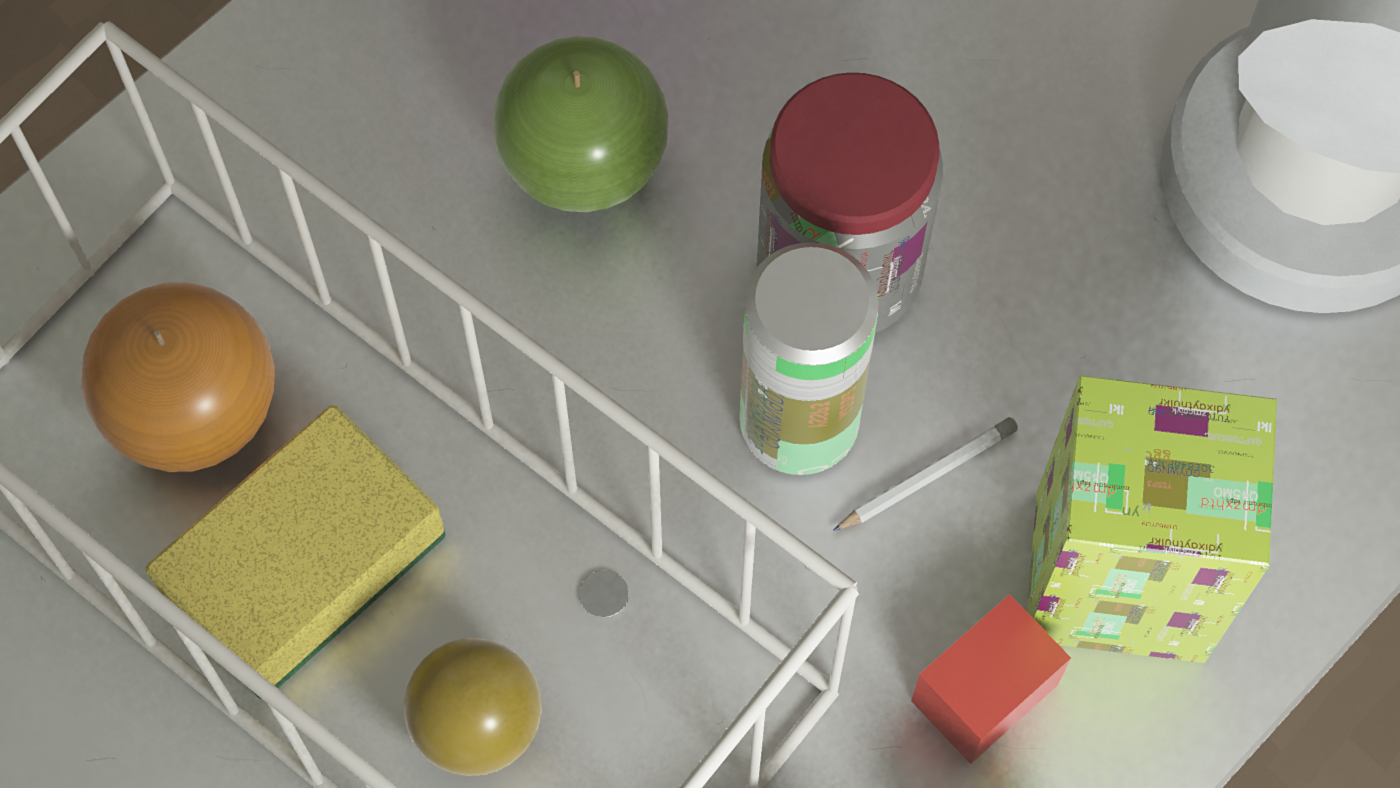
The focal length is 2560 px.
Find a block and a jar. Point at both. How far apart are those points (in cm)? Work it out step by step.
Block: pixel (990, 678), depth ≈ 105.0 cm
Jar: pixel (855, 181), depth ≈ 104.7 cm
Difference across the image ≈ 21.1 cm
Depth difference = 105.0 - 104.7 = 0.3 cm
Straight-line distance = sqrt(difference across the image^2 + depth difference^2) = sqrt(21.1^2 + 0.3^2) = 21.1 cm
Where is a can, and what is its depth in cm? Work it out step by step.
Position in the image: (806, 356)
Opposite edges: (742, 354), (869, 363)
Size in the image = sqrt((869 - 742)^2 + (363 - 354)^2) = 127 px
Actual size ≈ 5.2 cm
Depth = focal length * actual size / size in the image = 2560 * 5.2 / 127 = 104.8 cm
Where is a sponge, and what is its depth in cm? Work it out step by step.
Position in the image: (299, 547)
Opposite edges: (240, 484), (358, 615)
Size in the image = sqrt((358 - 240)^2 + (615 - 484)^2) = 176 px
Actual size ≈ 7.5 cm
Depth = focal length * actual size / size in the image = 2560 * 7.5 / 176 = 109.1 cm
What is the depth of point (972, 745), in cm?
105.7
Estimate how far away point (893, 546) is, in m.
1.116
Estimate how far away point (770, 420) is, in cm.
107.5
